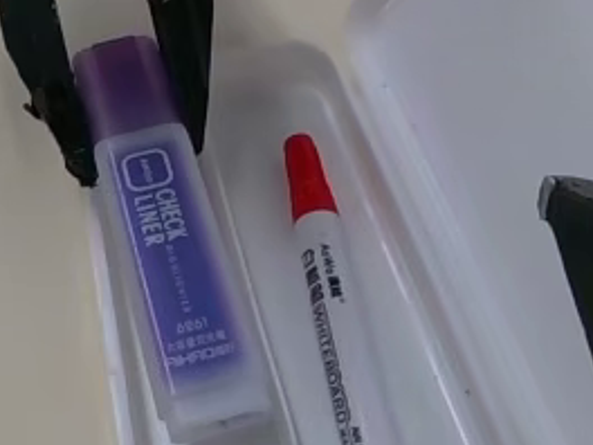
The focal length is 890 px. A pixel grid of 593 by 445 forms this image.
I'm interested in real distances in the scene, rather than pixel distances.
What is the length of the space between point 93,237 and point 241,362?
0.067 metres

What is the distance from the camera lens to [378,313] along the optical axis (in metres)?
0.248

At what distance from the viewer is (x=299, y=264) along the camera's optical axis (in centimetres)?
25.4

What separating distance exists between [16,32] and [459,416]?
0.491ft

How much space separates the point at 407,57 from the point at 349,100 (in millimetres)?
24

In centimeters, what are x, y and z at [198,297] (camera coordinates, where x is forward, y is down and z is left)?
(22.3, 1.9, 2.5)

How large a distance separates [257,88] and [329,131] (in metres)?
0.031

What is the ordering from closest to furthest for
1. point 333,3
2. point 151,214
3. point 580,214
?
point 580,214 → point 151,214 → point 333,3

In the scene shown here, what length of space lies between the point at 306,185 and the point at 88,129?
65mm

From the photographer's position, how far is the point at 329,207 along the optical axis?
255 mm

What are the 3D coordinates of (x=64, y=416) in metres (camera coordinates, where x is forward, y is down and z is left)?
(0.224, 0.049, 0.059)

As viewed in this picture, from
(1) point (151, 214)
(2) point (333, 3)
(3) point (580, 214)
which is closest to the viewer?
(3) point (580, 214)

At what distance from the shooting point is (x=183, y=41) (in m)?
0.237

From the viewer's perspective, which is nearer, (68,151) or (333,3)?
(68,151)

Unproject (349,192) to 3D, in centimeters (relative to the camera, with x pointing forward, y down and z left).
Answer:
(27.3, -1.0, -1.5)

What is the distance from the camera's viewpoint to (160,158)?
233 mm

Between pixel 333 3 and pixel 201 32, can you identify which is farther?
pixel 333 3

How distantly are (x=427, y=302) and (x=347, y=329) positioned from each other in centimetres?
2.9

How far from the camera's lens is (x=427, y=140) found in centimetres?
27.2

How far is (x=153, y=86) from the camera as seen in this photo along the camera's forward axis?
241 mm

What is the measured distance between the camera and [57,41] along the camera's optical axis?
229 millimetres

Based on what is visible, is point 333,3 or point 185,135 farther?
point 333,3

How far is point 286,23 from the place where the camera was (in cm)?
32.2
